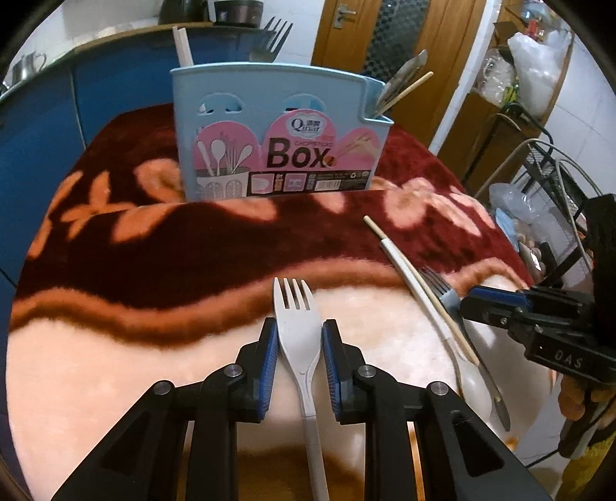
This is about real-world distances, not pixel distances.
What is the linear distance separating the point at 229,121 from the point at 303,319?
0.455ft

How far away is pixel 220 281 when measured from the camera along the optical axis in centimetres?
13.9

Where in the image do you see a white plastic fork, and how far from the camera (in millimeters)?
[298,347], 117 millimeters

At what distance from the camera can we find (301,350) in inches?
4.56

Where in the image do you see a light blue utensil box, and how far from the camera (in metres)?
[269,96], 0.131 metres

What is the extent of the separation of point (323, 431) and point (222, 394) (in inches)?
2.57

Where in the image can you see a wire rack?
[546, 173]

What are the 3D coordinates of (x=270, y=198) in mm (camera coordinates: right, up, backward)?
(-26, 54, -191)

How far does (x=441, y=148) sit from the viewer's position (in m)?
1.143

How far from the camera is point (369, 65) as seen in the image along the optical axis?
38.74 inches

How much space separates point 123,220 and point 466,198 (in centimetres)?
40.7

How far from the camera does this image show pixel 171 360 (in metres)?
0.106

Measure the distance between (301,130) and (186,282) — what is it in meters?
0.134

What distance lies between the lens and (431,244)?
19.4 centimetres

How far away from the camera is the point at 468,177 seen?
508mm

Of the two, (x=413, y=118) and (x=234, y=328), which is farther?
(x=413, y=118)

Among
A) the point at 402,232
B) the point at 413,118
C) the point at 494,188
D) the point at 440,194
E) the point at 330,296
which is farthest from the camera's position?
the point at 413,118

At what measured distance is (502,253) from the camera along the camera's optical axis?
21.9 centimetres

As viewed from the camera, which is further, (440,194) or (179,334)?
(440,194)

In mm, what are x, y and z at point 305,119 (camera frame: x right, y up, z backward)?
(2, 106, -152)
